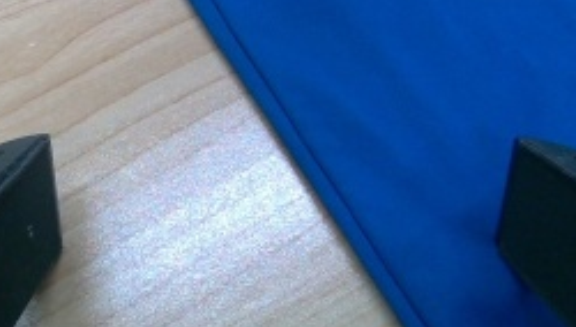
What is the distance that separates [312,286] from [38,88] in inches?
2.96

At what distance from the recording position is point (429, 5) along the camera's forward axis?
0.423 feet

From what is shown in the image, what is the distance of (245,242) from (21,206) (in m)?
0.04

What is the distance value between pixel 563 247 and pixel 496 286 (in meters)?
0.02

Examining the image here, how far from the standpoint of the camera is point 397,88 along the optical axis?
0.12 m

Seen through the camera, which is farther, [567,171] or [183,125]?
[183,125]

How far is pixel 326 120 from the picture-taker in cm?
11.3

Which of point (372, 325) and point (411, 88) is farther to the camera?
point (411, 88)

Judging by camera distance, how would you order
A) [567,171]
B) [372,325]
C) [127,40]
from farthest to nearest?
[127,40] > [372,325] > [567,171]

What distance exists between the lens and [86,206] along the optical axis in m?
0.10

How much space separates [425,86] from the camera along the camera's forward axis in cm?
11.9

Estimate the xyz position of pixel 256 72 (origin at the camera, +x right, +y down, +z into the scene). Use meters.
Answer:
(-0.008, -0.021, 0.116)

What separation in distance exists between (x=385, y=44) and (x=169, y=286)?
0.246 feet

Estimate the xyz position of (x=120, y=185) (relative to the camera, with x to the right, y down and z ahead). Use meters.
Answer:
(-0.035, 0.005, 0.103)

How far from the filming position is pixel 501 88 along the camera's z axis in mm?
121

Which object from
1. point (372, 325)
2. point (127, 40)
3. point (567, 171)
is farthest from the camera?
point (127, 40)

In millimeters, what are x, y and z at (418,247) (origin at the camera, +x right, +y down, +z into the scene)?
(25, 16, 103)

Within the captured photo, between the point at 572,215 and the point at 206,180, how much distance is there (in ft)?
0.21

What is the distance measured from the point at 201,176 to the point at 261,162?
0.01 meters

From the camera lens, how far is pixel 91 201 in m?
0.10

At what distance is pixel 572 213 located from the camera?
0.08 m

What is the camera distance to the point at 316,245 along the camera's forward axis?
102 millimetres
